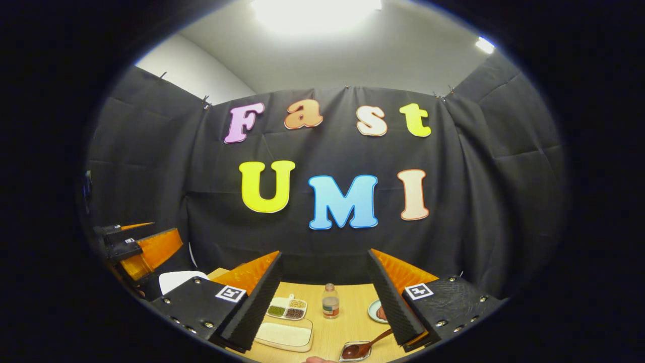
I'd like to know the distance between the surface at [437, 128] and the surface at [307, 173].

roughly 100 cm

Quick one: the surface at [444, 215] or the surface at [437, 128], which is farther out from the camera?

the surface at [437, 128]

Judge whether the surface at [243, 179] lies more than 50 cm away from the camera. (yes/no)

yes

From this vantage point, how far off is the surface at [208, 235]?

roughly 84 cm

